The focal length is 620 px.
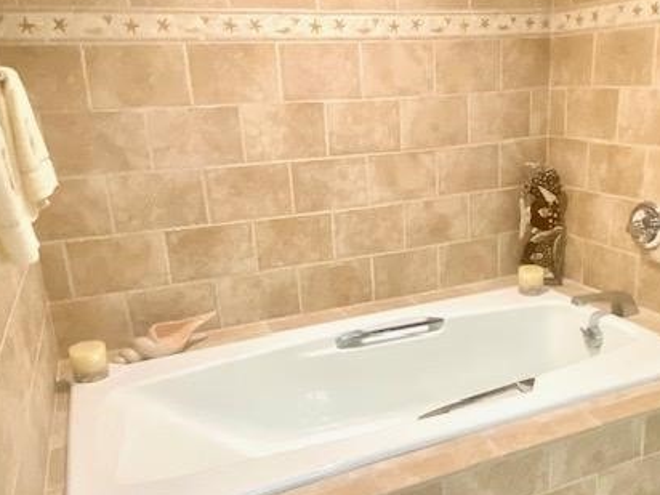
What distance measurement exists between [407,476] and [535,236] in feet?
4.48

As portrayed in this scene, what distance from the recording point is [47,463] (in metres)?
1.47

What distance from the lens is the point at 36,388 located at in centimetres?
150

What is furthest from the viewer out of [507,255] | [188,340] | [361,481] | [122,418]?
[507,255]

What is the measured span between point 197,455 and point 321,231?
87 centimetres

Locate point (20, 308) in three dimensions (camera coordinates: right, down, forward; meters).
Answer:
(-0.68, 0.14, 1.46)

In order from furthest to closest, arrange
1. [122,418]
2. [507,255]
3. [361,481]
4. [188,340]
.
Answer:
[507,255]
[188,340]
[122,418]
[361,481]

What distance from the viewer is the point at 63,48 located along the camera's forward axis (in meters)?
1.86

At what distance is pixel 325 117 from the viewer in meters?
2.12

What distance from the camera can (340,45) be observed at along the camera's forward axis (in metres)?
2.08

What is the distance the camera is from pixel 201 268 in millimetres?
2121

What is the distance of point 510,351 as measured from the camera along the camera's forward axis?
2178mm

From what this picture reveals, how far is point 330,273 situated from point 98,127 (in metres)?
0.88

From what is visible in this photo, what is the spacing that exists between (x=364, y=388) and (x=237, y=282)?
57 cm

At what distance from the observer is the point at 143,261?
206 cm

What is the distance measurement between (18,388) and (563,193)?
6.34ft

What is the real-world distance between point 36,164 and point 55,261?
0.94 metres

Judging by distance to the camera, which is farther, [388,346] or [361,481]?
[388,346]

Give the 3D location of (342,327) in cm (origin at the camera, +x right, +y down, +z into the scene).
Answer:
(4, 27, 209)

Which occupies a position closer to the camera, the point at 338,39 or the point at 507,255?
the point at 338,39

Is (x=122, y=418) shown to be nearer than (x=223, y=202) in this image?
Yes

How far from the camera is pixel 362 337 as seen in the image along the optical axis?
2.06m

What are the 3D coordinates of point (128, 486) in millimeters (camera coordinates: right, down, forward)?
(-416, 500, 1327)
